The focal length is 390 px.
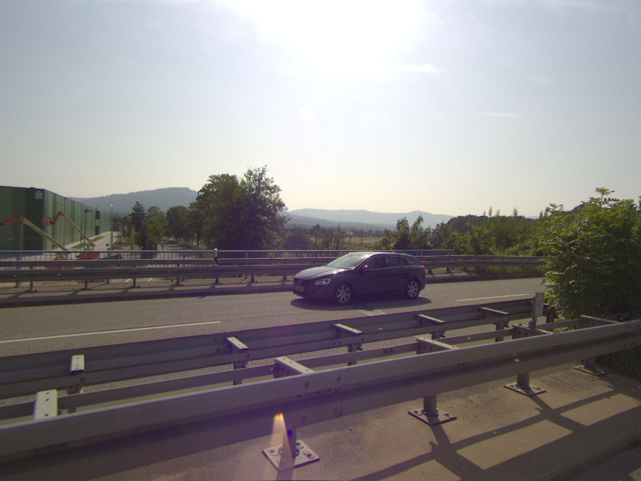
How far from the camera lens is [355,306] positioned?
10.5 m

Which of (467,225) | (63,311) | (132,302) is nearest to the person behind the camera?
(63,311)

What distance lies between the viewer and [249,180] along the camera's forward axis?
50788 millimetres

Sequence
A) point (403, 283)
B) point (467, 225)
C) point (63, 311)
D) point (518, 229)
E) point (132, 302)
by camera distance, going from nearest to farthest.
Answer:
1. point (63, 311)
2. point (132, 302)
3. point (403, 283)
4. point (467, 225)
5. point (518, 229)

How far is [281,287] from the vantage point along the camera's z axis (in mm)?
13858

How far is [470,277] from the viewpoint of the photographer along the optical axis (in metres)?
19.5

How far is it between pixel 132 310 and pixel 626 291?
951 cm

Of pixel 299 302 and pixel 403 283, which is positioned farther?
pixel 403 283

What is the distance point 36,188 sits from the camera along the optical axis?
7519cm

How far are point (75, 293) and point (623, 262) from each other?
39.4 feet

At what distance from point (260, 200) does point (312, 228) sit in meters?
25.0

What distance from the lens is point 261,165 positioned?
4780 cm

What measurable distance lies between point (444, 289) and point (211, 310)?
8.08m

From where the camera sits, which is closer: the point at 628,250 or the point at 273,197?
the point at 628,250

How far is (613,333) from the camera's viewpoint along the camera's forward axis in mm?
4424

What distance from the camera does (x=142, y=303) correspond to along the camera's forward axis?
33.2 feet

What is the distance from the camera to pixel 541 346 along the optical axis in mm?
3661

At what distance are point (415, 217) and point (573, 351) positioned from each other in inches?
1021

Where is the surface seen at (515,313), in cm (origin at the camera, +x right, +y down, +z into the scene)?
(284, 102, 591)

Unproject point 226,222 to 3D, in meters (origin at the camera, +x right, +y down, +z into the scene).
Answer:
(-10.79, -2.01, 44.72)

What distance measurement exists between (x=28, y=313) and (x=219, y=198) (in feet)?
128

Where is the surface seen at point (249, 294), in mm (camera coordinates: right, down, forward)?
(-2233, 1605, 12252)

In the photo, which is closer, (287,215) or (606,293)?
(606,293)
